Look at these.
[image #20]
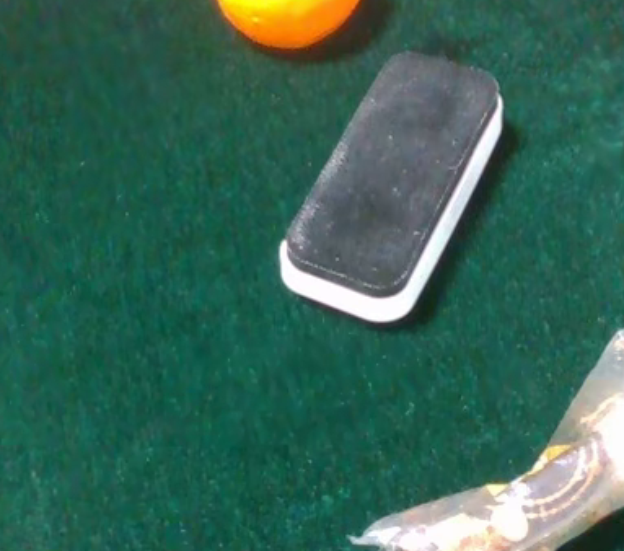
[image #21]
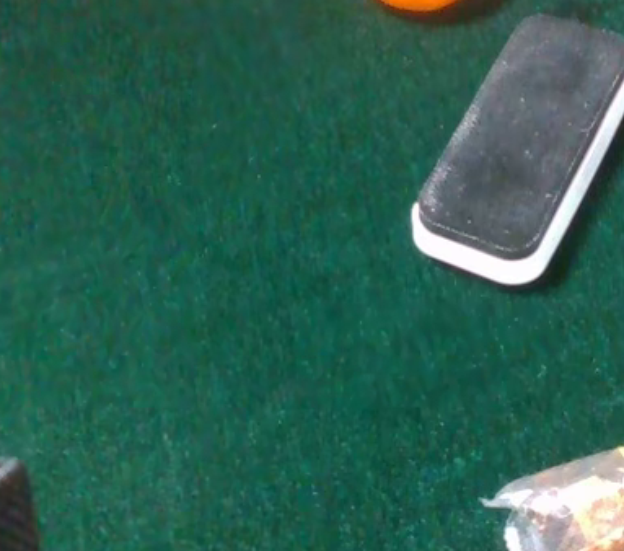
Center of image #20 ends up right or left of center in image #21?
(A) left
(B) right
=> (B) right
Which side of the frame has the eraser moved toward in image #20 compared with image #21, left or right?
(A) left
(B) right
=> (A) left
